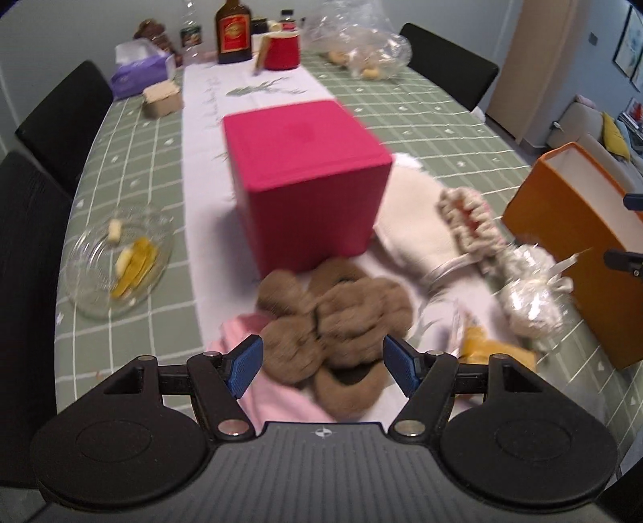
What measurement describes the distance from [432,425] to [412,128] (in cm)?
53.4

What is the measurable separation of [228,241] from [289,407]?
186 mm

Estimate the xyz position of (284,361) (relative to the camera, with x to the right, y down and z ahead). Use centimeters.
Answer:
(-2.7, 6.5, 20.4)

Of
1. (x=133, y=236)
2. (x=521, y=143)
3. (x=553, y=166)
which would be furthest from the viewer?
(x=521, y=143)

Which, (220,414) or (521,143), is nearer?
(220,414)

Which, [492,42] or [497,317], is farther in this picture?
[492,42]

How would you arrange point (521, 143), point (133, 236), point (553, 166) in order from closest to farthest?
point (133, 236)
point (553, 166)
point (521, 143)

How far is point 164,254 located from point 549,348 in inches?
17.43

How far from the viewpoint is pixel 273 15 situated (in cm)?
67.0

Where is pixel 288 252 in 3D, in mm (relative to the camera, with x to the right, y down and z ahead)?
(-30, -15, 259)

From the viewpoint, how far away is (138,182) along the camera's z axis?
14.05 inches

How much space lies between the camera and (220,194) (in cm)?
34.9

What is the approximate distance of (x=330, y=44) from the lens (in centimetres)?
54.4

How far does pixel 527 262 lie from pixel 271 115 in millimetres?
297

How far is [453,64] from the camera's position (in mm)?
614

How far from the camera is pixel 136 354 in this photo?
0.759 feet

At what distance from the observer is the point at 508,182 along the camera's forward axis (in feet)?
1.401

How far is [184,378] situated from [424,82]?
2.722 feet

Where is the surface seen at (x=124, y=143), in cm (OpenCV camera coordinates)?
(-35.5, -22.6, 41.4)

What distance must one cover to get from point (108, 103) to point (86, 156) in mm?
240

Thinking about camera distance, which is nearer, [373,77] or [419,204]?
[419,204]

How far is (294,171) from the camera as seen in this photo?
0.661 feet

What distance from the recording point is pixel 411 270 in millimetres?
291
